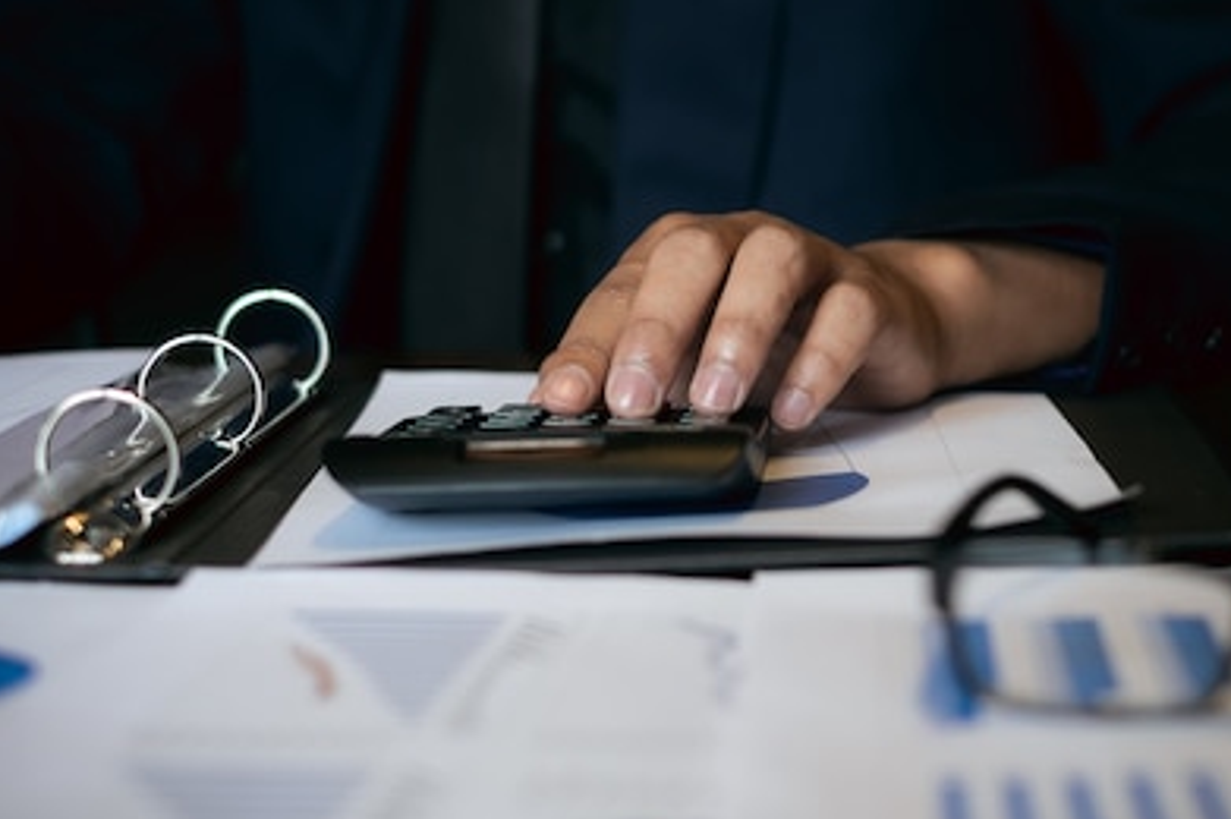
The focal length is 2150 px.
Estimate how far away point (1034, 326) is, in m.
0.787
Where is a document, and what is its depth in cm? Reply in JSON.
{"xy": [791, 496], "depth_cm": 61.4}
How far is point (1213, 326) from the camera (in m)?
0.812
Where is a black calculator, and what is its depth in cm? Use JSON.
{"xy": [552, 461], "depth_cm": 57.5}
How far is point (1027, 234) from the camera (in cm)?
81.2
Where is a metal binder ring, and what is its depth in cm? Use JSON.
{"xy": [143, 414], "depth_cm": 63.9}
